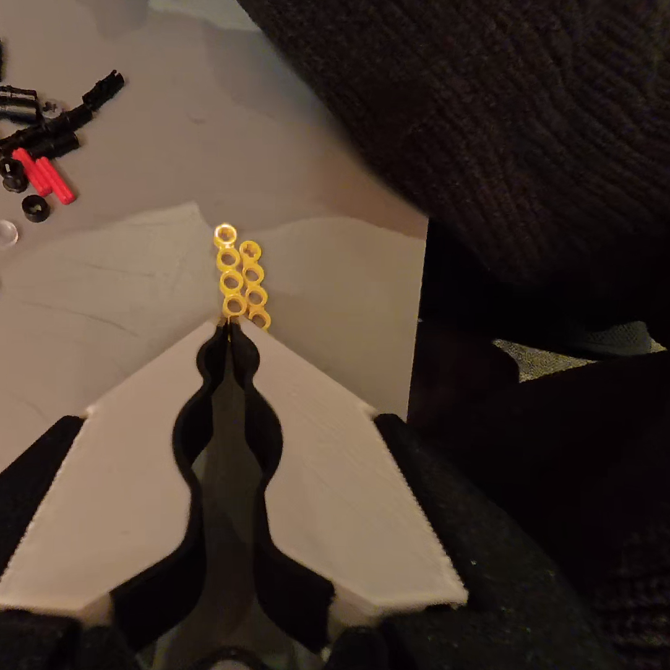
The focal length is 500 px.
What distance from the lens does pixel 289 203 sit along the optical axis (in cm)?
18.2

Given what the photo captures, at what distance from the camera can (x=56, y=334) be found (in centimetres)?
13.3

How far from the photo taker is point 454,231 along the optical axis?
0.21 meters

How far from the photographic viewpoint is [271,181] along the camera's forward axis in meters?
0.18

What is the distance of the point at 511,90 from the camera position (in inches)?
7.27

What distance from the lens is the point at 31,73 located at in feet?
0.51

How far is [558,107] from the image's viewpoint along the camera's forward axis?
0.19m

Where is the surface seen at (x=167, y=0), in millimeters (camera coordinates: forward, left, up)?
(188, 66, 125)

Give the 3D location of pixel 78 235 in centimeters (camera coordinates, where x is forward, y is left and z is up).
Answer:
(14.5, 8.2, 3.1)

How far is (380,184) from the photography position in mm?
202

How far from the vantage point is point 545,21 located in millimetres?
175

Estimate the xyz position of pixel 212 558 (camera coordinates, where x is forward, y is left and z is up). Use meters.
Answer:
(0.133, 0.036, -0.064)
